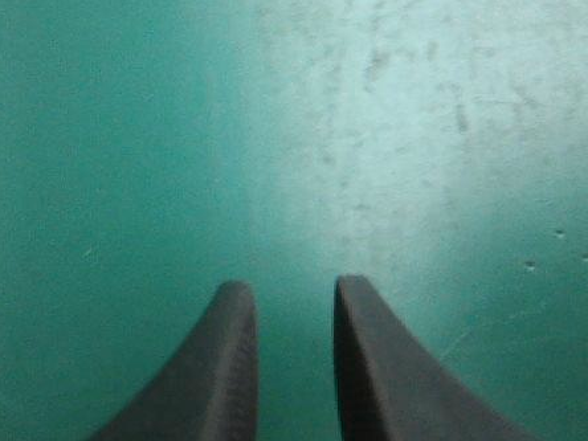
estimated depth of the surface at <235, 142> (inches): 8
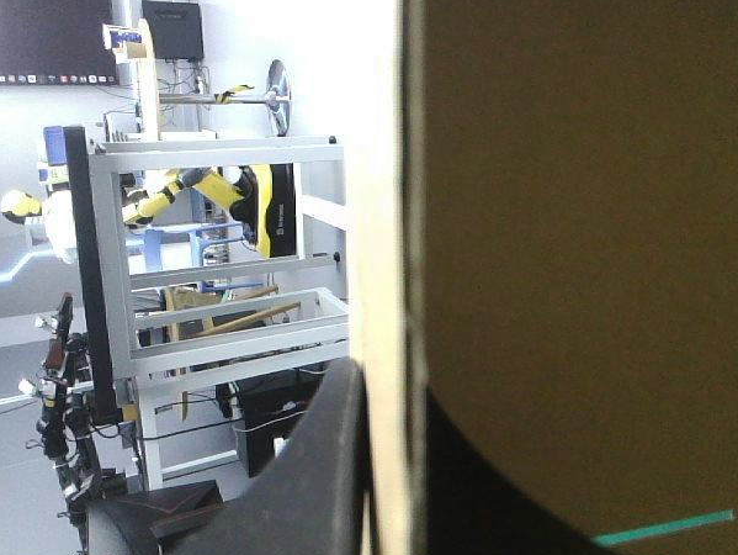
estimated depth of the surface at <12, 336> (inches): 142
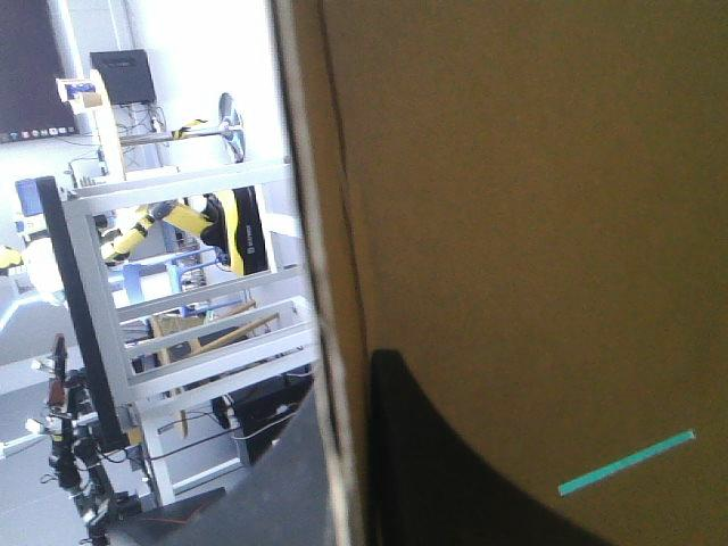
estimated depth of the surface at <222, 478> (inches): 94
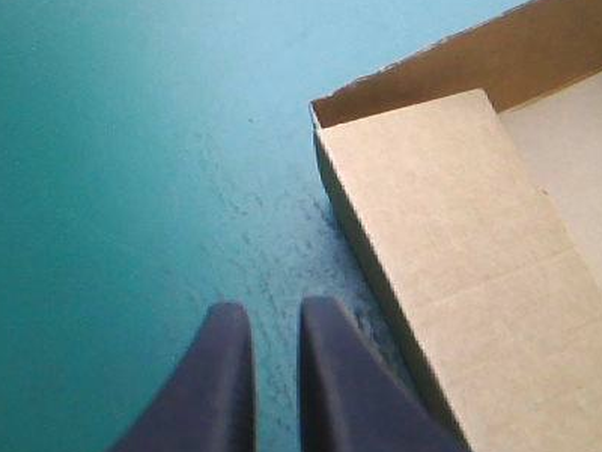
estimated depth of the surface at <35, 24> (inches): 20
